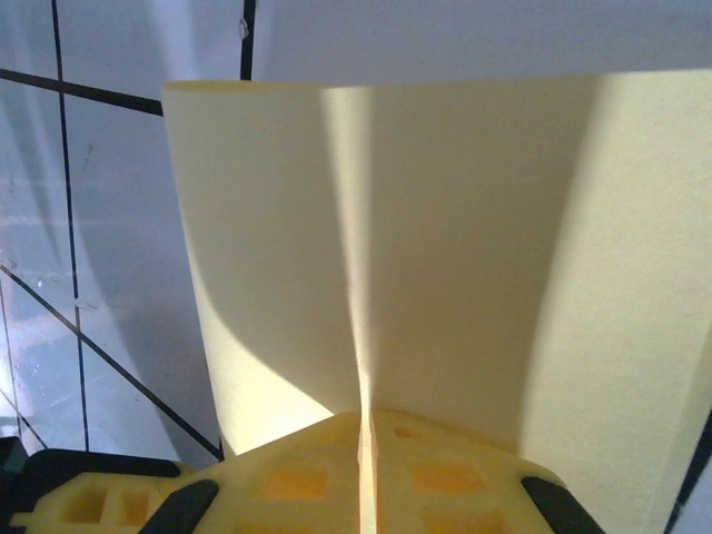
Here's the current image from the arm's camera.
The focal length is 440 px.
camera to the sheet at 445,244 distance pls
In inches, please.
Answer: 2.9
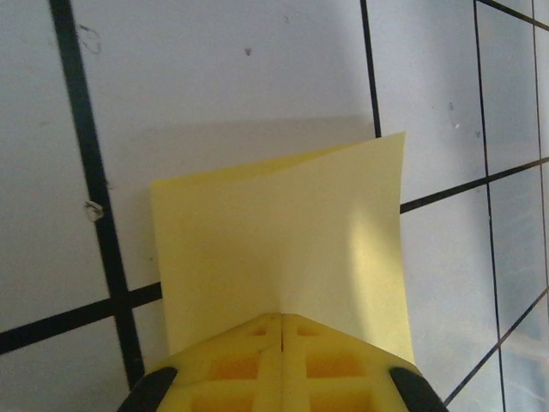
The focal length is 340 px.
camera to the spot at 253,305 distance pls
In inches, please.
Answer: 3.6
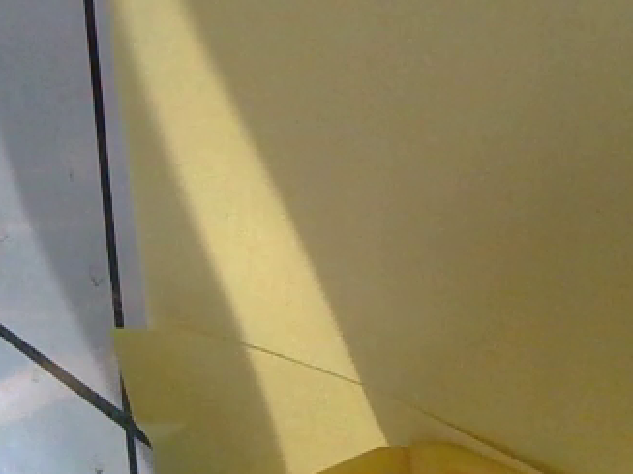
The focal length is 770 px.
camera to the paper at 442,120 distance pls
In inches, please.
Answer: 3.2
